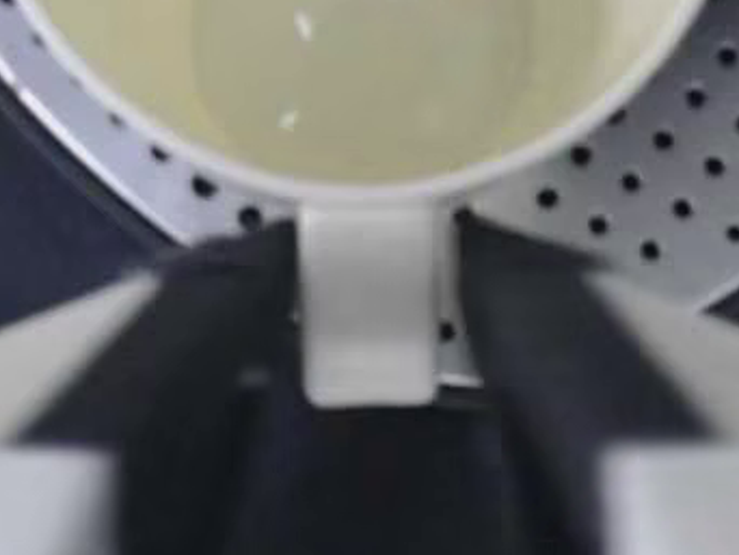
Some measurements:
Looking through the camera, the point at <677, 74> is about 225 mm away.
Looking through the camera, the point at <664, 350> is about 81 mm away.
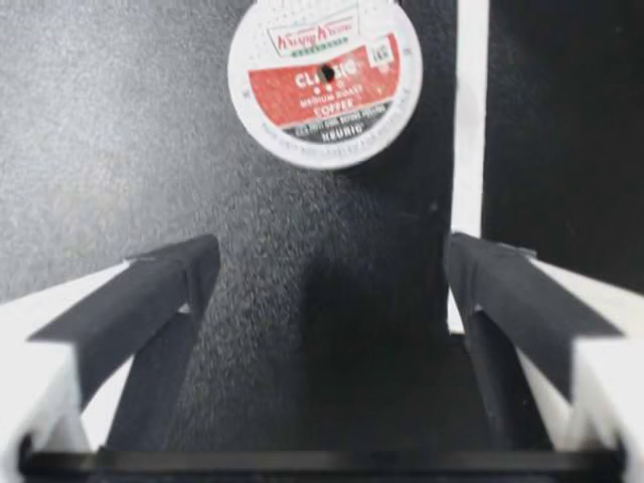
Looking through the camera, the point at <158, 218> is about 209 mm away.
Looking through the camera, the coffee capsule at <325, 78> is about 172 mm away.
